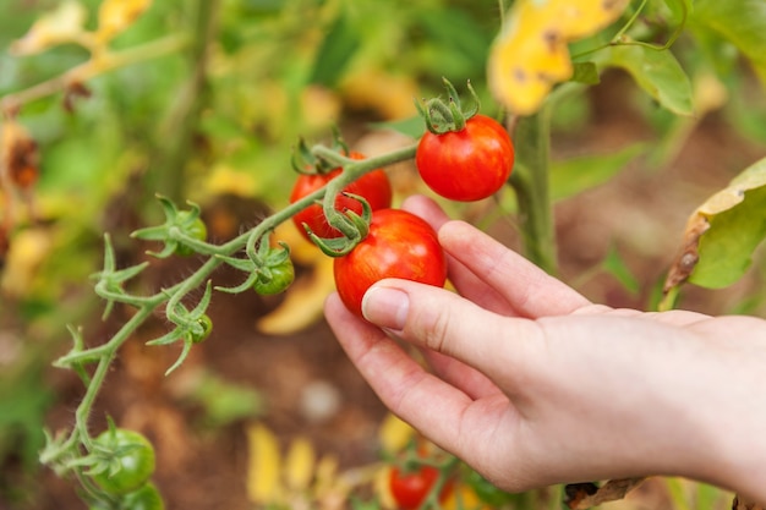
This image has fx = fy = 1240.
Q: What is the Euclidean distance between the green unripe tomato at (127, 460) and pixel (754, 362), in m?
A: about 0.209 m
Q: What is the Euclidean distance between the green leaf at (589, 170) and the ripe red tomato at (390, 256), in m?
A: about 0.157 m
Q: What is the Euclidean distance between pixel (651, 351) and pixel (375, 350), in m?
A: about 0.120 m
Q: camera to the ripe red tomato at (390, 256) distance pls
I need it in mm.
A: about 402 mm
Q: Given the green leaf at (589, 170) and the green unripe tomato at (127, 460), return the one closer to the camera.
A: the green unripe tomato
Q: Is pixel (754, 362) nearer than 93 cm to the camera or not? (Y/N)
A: Y
